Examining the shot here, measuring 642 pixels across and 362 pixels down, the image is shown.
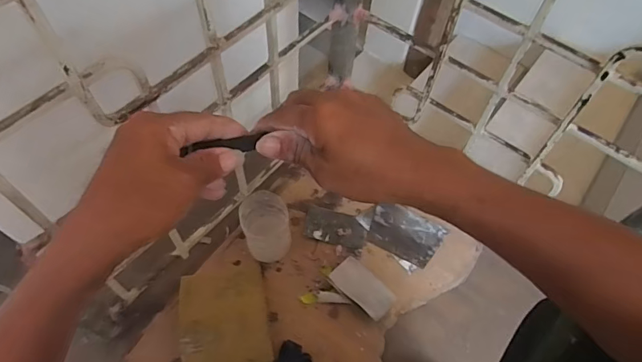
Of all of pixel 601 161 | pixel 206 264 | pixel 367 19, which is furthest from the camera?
pixel 601 161

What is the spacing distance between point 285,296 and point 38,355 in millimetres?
526

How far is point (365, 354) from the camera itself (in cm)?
72.8

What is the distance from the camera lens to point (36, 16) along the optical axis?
322 millimetres

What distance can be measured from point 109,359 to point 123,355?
21 mm

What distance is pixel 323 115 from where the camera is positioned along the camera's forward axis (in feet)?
0.964

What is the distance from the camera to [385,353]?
728 millimetres

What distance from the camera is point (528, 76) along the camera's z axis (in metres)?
1.398

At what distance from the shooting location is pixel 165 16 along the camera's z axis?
69.3 cm

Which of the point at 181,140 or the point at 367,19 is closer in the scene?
the point at 181,140

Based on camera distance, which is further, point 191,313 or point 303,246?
point 303,246

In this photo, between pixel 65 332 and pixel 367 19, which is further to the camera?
pixel 367 19

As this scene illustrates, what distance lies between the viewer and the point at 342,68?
2.612 feet

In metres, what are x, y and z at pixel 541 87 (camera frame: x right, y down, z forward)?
(0.682, -0.288, 1.341)

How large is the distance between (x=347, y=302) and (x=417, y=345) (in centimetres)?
13.5

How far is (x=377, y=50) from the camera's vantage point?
181.0 cm

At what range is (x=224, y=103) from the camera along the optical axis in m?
0.596

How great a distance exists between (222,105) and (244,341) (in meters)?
0.383

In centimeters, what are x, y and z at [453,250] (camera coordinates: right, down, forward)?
(25.0, 13.1, 81.9)

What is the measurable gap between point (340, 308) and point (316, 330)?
2.25 inches

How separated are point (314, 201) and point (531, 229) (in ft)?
1.961

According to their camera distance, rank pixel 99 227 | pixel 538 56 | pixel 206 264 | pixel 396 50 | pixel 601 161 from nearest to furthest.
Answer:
pixel 99 227 → pixel 206 264 → pixel 601 161 → pixel 538 56 → pixel 396 50

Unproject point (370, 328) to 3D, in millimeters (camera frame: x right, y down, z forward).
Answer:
(85, 254, 749)
